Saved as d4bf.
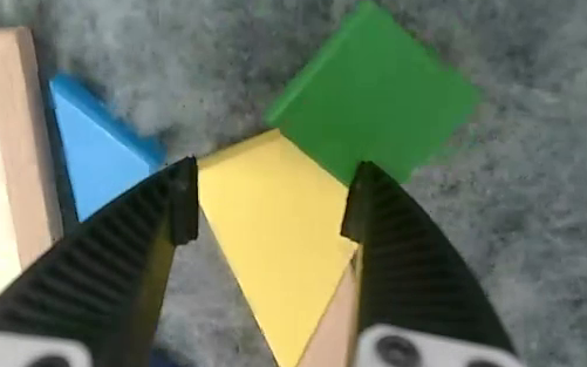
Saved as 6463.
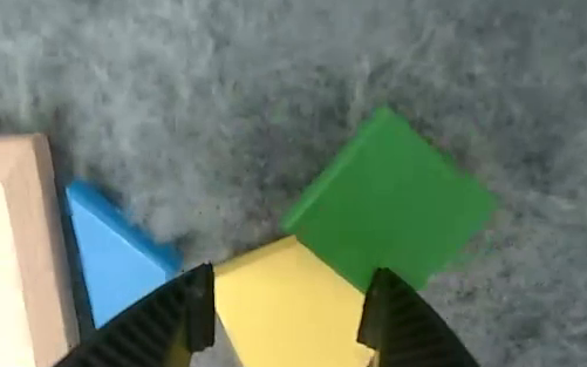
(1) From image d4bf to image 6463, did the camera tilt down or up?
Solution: up
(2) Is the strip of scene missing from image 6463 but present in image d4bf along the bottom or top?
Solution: bottom
